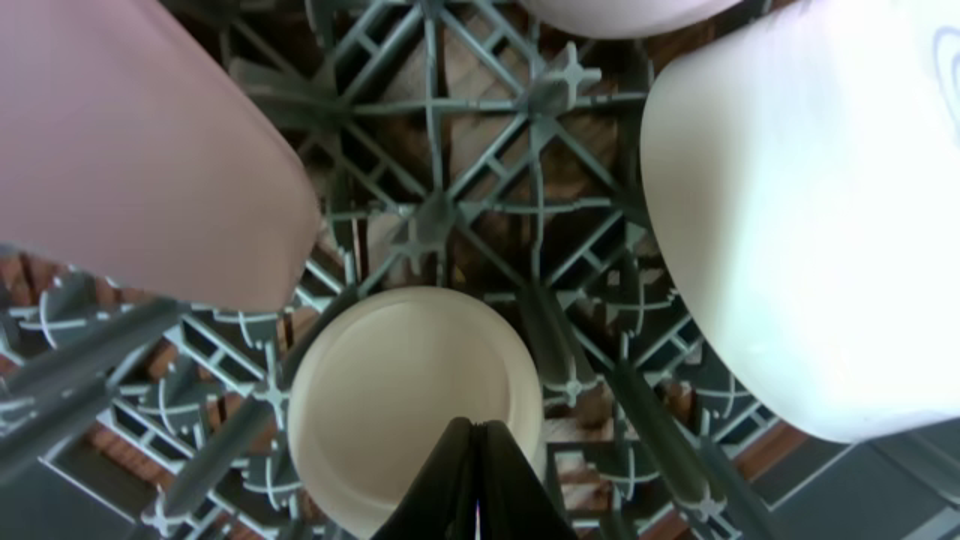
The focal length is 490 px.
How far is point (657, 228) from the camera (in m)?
0.117
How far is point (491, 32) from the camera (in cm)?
17.5
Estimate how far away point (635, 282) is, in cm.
18.1
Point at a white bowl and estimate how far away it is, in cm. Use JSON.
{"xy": [417, 360], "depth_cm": 12.8}
